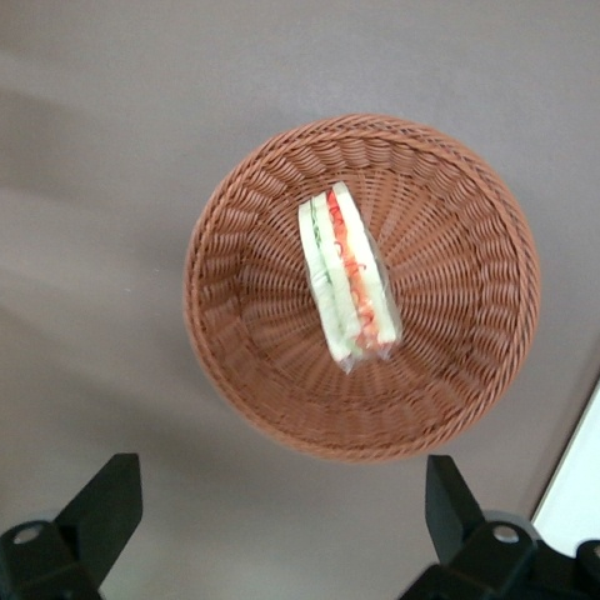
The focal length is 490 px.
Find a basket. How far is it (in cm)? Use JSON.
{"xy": [446, 224], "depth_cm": 42.1}
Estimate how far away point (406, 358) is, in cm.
45.1
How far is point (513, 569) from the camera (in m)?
0.093
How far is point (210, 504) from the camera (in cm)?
51.9
